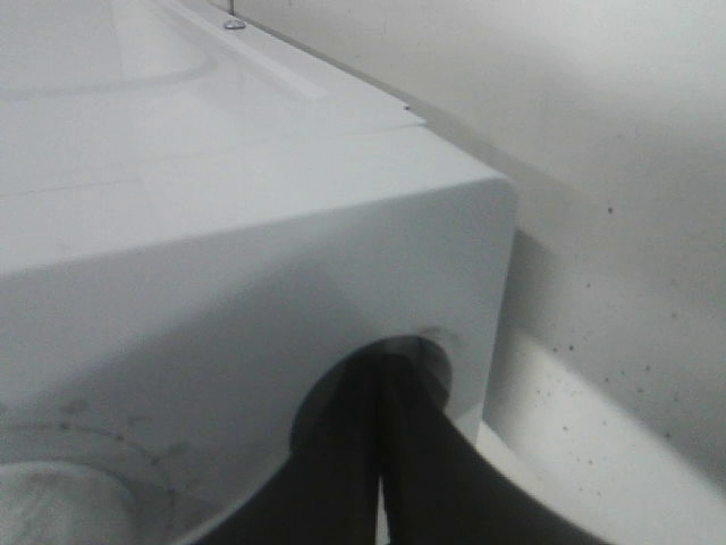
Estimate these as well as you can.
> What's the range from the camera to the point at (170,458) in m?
approx. 0.090 metres
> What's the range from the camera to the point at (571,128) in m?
approx. 0.116 metres
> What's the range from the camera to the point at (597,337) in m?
approx. 0.119 metres
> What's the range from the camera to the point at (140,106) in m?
approx. 0.123 metres
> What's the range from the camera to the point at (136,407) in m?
approx. 0.084 metres
